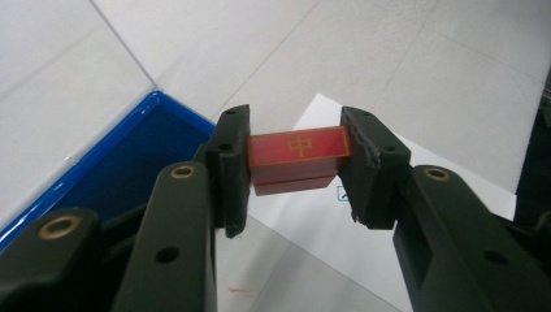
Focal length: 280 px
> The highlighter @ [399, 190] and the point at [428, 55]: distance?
No highlighter in view, so I can't say.
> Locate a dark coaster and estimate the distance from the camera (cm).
I can't tell, because I don't see any dark coaster.
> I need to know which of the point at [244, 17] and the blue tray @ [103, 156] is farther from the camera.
the point at [244, 17]
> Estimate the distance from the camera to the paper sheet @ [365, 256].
16.2 cm
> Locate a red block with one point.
[296, 157]
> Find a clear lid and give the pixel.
I don't see any clear lid in this image.
